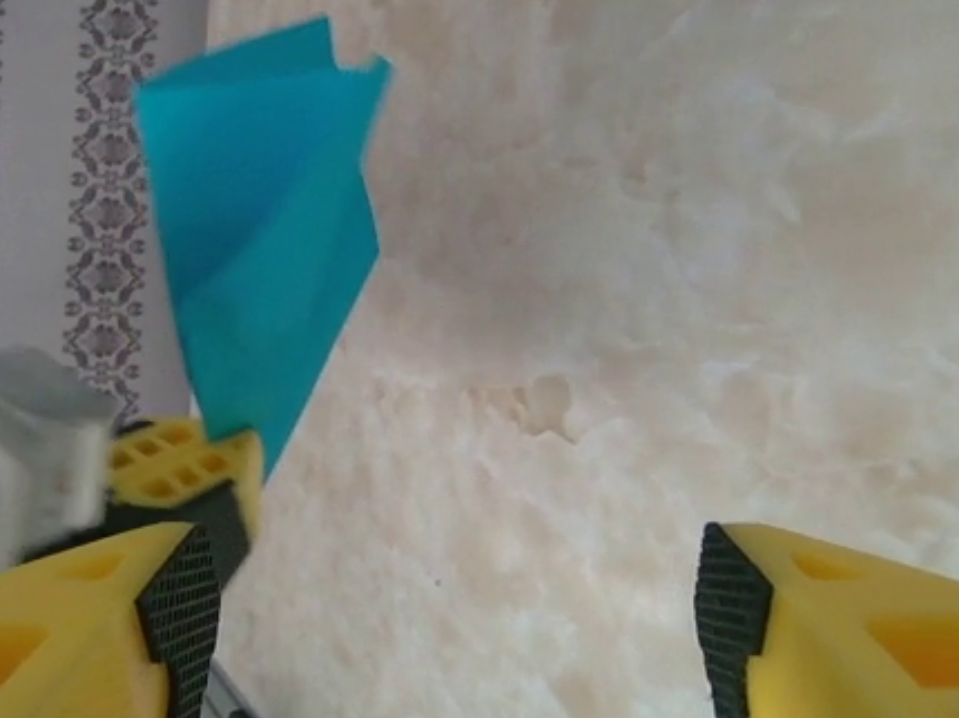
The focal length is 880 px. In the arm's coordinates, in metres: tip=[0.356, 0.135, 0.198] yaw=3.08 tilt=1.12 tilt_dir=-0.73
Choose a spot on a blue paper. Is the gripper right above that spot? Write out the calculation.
Blue paper: pixel (257, 125)
Going straight down, the gripper lands: right of the picture
Offset right in the picture ≈ -0.174 m
Offset up in the picture ≈ 0.094 m
Picture right, in the arm's axes = (cos(yaw), sin(yaw)) = (cos(3.08), sin(3.08)) = (-0.998, 0.062)
Picture up, in the arm's axes = (-sin(yaw), cos(yaw)) = (-0.062, -0.998)
Move = offset right × picture right + offset up × picture up = -0.174 × (-0.998, 0.062) + 0.094 × (-0.062, -0.998) = (0.168, -0.105) m
Target = tip + move = (0.356, 0.135) + (0.168, -0.105) = (0.524, 0.030) m
Distance to move = √(0.168² + (-0.105)²) = 0.198 m
Lined up (within 0.02 m)? 0.198 ≥ 0.02, so no
